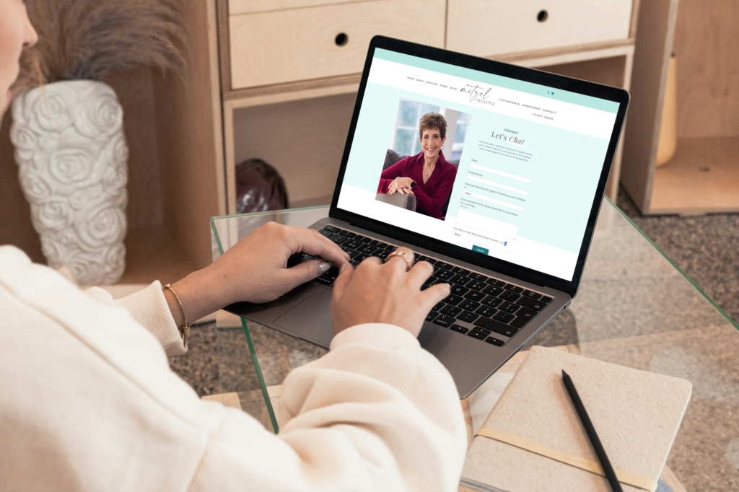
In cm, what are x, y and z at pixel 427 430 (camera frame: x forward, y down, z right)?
(50, 14, 4)

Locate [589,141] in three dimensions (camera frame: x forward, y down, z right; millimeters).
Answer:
(829, -128, 269)

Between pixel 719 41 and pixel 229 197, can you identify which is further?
pixel 719 41

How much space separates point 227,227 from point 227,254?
0.85ft

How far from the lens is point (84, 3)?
1.53 meters

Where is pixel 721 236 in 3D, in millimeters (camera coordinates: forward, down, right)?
(2170, -31, 1126)

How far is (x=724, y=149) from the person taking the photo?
255 cm

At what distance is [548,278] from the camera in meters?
0.85

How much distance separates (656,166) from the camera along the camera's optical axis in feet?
8.05

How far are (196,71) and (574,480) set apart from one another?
1294 millimetres

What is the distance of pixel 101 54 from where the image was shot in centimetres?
159

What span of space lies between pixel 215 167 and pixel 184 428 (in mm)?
1247

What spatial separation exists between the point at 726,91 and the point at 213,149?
1950mm

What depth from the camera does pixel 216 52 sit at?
1484mm

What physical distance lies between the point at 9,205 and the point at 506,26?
142 cm

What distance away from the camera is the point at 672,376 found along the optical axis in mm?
744

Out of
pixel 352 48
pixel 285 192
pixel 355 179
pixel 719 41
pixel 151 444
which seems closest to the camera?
pixel 151 444

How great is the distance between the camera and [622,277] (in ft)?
3.40

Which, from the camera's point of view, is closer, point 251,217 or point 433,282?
point 433,282

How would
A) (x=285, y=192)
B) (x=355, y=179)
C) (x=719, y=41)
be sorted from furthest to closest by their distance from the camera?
(x=719, y=41) → (x=285, y=192) → (x=355, y=179)

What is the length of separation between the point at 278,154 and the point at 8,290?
5.67 ft

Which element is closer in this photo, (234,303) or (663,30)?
(234,303)

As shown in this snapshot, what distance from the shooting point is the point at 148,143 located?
1973 mm
